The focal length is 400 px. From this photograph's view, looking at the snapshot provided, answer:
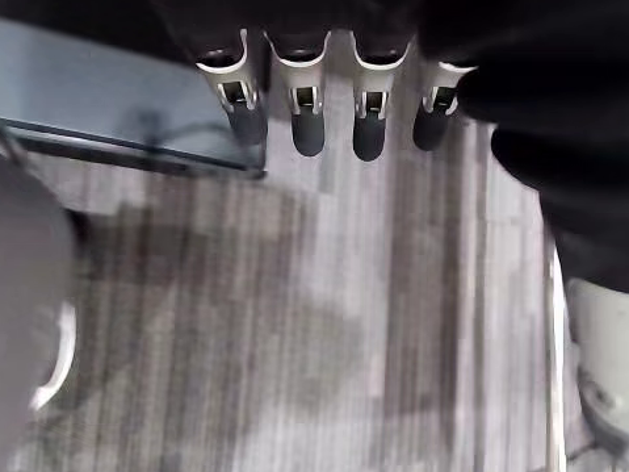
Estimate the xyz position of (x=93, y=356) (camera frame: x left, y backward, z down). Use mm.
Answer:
(281, -545, 156)

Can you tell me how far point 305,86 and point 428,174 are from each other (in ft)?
2.155

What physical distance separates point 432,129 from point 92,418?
579mm

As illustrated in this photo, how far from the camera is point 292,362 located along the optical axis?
2.062ft

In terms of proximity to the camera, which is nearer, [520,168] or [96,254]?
[520,168]

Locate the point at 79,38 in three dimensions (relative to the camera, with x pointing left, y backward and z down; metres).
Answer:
(0.230, -0.428, -0.194)

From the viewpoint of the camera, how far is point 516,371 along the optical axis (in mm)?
788

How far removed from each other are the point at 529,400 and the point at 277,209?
0.656m

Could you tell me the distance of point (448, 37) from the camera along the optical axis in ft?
0.225

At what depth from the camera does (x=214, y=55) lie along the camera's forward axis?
0.107 meters

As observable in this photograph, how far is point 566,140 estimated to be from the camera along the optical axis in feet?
0.218

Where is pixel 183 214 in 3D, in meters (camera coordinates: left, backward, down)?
(0.184, -0.592, -0.030)

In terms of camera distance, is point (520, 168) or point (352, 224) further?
point (352, 224)

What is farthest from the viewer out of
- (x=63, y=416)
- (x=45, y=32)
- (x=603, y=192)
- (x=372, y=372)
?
(x=372, y=372)

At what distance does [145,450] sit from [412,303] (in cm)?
46.4

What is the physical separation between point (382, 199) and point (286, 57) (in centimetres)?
60.2

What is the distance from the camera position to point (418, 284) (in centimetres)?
71.9

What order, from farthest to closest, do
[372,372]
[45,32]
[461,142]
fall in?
[461,142] > [372,372] > [45,32]

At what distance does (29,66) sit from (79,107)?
0.172ft

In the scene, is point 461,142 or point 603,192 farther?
point 461,142

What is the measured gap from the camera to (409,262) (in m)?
0.715

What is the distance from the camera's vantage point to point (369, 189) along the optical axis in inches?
27.49

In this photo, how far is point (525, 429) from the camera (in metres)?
0.784
